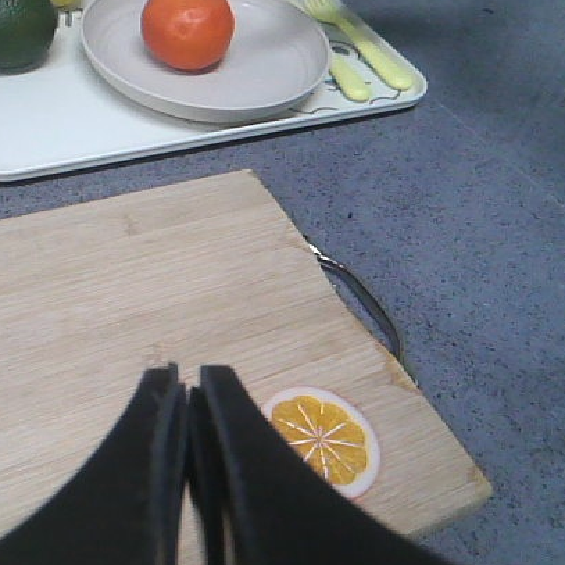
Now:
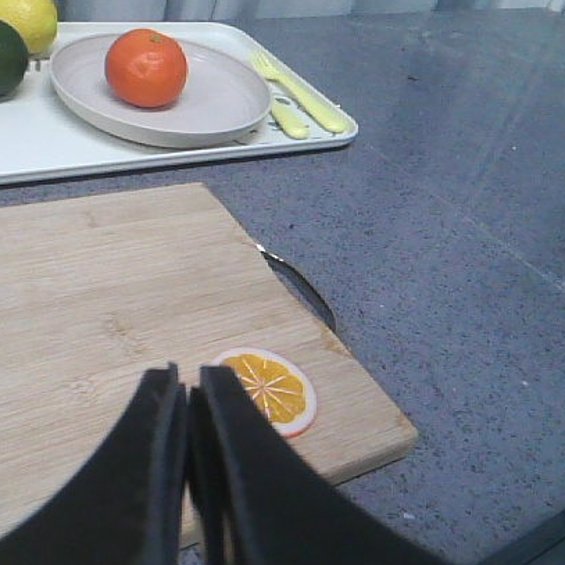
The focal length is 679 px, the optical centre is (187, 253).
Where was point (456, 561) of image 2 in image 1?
out of view
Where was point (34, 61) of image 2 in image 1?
[64, 15]
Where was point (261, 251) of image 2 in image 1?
[317, 256]
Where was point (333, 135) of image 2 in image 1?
[399, 93]
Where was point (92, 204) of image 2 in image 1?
[130, 204]
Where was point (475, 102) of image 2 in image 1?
[561, 38]
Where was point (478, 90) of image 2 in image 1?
[564, 23]
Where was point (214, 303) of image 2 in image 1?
[265, 327]
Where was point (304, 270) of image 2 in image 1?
[364, 272]
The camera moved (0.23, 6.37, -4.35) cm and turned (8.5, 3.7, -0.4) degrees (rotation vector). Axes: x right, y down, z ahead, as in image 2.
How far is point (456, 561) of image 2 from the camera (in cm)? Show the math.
Same point in image 1: out of view, so can't triangulate
Depth: about 31.1 cm
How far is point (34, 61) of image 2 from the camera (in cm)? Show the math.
Same point in image 1: (64, 15)
Lens distortion: small
Without the rotation = (64, 15) rotated by (-8.5, -3.7, 0.4) degrees = (25, 120)
Shift in y = 120 - 61 = 59 px
Pixels from centre = 120 - 253 = -133 px
Depth = (focal length * move down - pixels from centre * move ahead) / shift = (679 * 6.37 - (-133) * (-4.35)) / 59 = (4325.23 - 578.55) / 59 = 3746.68 / 59 = 63.5 cm
